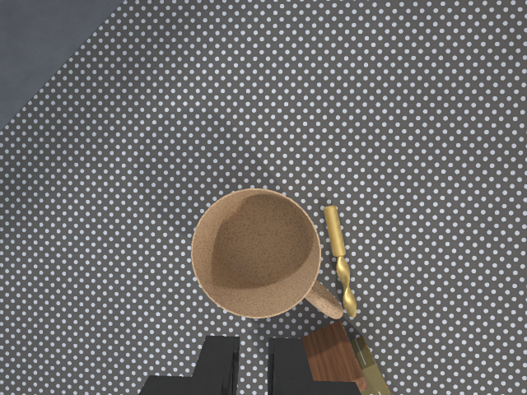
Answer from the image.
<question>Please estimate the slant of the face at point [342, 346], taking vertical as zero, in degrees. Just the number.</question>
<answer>12</answer>
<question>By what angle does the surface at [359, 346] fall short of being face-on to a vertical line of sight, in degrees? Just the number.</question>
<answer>90</answer>
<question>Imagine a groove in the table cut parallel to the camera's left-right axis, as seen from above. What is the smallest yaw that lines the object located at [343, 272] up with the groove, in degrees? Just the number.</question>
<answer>78</answer>
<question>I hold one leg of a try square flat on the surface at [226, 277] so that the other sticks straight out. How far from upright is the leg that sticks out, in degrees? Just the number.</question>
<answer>85</answer>
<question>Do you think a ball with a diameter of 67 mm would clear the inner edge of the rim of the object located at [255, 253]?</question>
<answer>Yes</answer>
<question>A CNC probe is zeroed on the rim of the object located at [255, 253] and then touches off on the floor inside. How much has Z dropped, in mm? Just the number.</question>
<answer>75</answer>
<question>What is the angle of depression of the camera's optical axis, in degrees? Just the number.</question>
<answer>85</answer>
